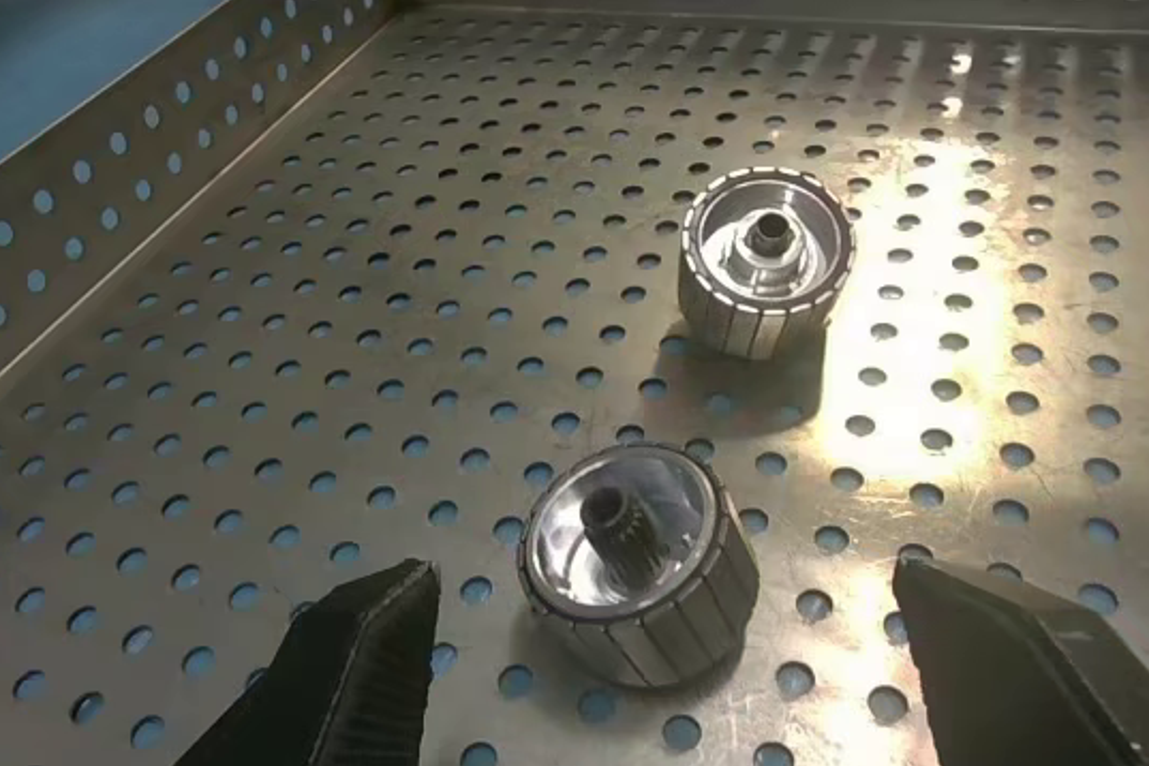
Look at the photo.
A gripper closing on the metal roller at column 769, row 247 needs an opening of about 4 cm.
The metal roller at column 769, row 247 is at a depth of 18 cm.
